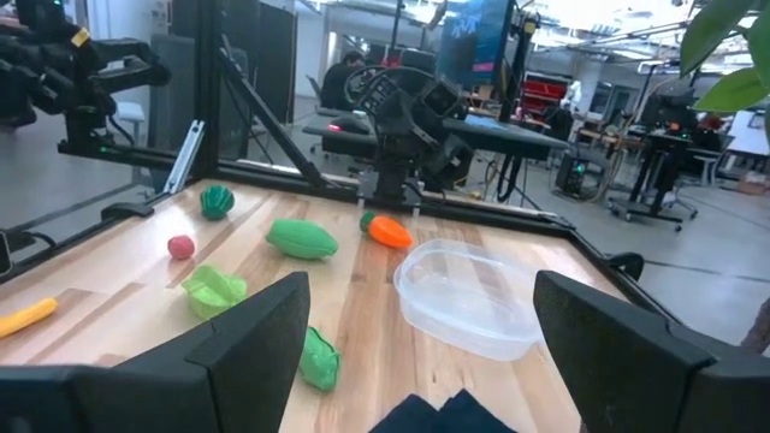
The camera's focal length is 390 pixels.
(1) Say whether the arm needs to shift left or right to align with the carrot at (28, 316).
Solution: Left
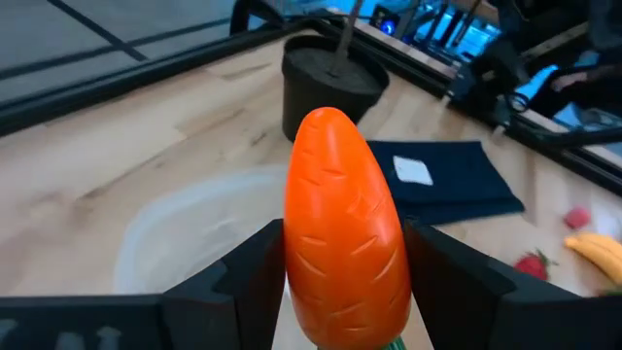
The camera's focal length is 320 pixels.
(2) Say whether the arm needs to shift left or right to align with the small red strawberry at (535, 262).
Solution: Right
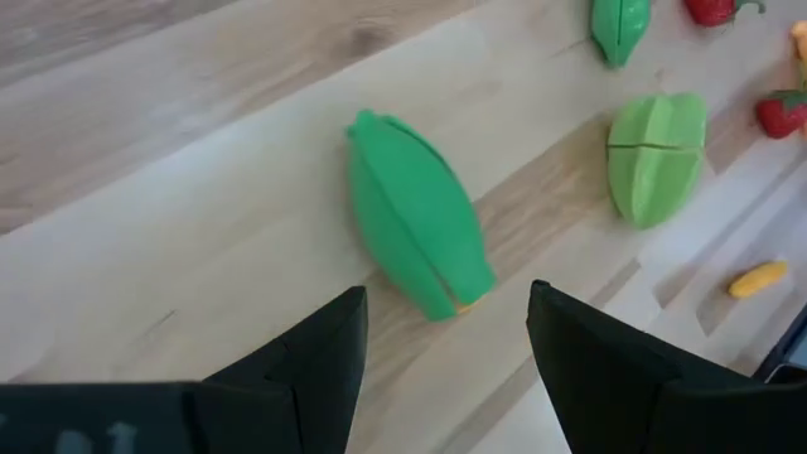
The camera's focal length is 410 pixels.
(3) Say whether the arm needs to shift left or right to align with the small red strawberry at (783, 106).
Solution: Right
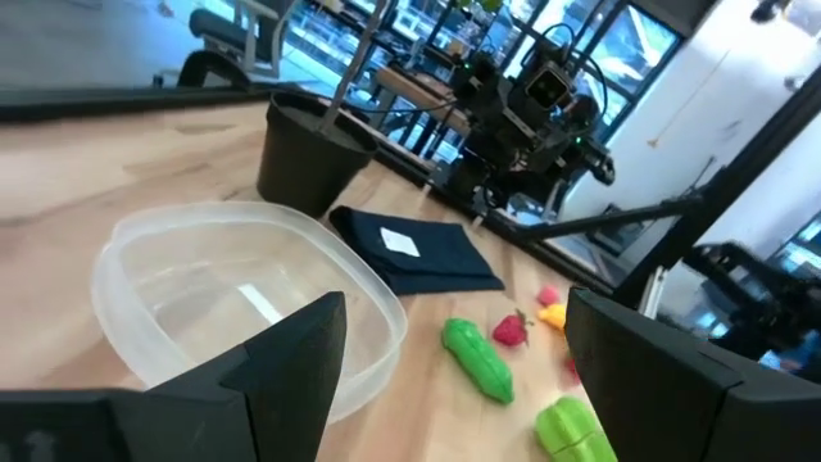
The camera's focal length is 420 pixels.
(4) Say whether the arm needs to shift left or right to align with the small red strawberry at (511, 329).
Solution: Right
